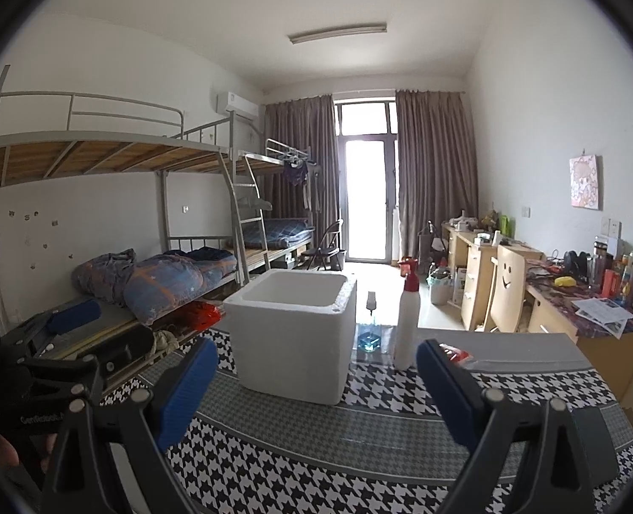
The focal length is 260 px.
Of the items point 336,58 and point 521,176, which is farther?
point 336,58

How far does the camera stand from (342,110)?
3551mm

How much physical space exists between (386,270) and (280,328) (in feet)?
10.87

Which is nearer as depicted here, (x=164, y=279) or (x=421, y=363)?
(x=421, y=363)

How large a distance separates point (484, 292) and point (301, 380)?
1.67m

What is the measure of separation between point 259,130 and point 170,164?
218.6 cm

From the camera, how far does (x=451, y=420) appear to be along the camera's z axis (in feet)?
0.22

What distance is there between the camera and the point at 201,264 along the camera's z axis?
1.70 metres

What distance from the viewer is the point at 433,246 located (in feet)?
9.40

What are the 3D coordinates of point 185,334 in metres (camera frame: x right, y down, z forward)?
(-0.935, 0.549, 1.629)

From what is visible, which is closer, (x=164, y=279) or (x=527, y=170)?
(x=164, y=279)

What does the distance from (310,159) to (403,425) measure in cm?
372.3

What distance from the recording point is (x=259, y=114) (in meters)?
3.63

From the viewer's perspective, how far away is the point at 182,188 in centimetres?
250.7

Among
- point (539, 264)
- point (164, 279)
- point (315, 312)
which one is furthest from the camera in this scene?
point (164, 279)

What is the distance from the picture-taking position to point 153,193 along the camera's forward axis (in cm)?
213.6

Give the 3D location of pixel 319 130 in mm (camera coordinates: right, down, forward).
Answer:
(44, -1883, 3548)

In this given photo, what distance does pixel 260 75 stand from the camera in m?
3.11

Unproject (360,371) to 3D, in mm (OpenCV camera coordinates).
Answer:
(73, 191, 401)

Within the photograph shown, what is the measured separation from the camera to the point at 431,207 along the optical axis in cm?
326.7

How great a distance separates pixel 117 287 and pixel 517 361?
6.171 feet

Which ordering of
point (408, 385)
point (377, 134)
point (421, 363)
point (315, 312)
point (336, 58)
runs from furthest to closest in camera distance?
point (377, 134)
point (336, 58)
point (408, 385)
point (315, 312)
point (421, 363)

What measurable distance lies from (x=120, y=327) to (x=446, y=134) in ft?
13.10
